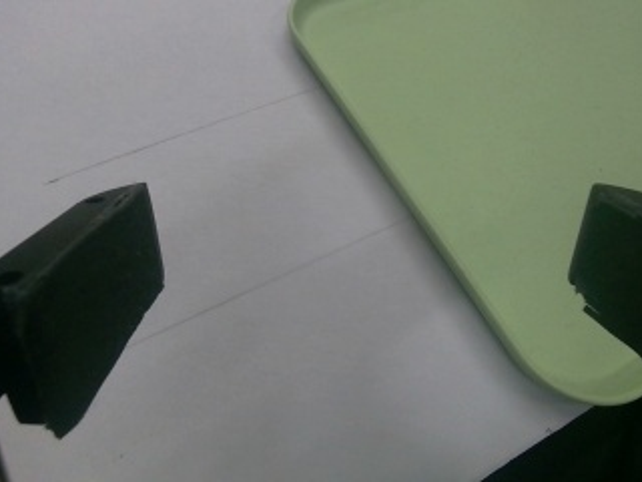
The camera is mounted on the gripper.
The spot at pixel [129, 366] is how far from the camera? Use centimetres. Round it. Around 18 cm.
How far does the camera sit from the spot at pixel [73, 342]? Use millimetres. Around 67 mm.
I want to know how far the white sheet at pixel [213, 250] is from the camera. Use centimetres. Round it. Around 20 cm.
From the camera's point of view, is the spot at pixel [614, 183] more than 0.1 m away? Yes.
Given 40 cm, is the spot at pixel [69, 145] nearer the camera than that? Yes.
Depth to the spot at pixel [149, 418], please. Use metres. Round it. Around 0.17 m.
